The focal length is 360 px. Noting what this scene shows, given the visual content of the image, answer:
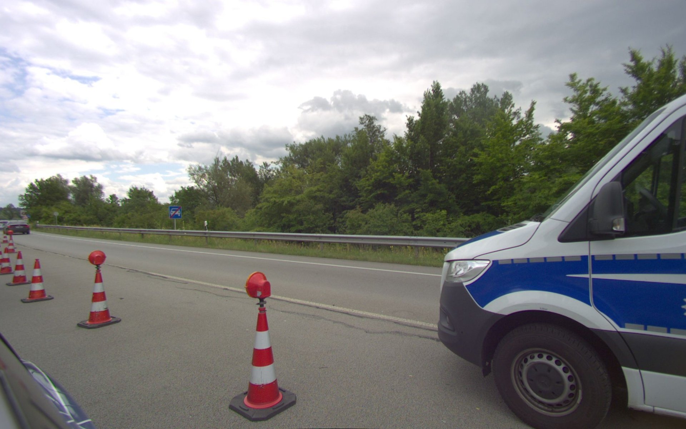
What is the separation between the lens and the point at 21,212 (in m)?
75.1

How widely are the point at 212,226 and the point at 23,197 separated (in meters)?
69.9

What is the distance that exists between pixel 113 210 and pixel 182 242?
50.4 metres

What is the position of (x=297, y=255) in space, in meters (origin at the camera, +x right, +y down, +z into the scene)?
(-1.53, 1.57, 13.52)

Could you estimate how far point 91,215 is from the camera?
63.0 m

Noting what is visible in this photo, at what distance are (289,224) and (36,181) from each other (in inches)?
3111

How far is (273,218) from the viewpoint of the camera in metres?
22.2

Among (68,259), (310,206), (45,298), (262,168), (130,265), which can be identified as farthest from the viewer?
(262,168)

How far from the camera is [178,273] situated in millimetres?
9693

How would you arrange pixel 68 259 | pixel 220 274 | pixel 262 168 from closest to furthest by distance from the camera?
pixel 220 274 → pixel 68 259 → pixel 262 168

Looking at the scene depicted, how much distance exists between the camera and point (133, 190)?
2444 inches

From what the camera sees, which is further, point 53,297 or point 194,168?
point 194,168

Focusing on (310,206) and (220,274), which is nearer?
(220,274)

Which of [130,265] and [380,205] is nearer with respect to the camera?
[130,265]

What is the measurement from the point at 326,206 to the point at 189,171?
34182mm

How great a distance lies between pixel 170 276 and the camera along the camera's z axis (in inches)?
362

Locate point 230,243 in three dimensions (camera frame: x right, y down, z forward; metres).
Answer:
(-5.38, 1.50, 17.92)

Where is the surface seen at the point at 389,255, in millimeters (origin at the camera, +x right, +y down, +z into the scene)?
(1942, 1509, 13212)

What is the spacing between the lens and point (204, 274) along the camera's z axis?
941 centimetres

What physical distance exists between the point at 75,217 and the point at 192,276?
65.9 meters

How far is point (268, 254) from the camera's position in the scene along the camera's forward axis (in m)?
14.3

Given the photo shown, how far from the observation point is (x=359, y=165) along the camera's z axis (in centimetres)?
2163

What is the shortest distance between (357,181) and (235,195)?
3294 centimetres
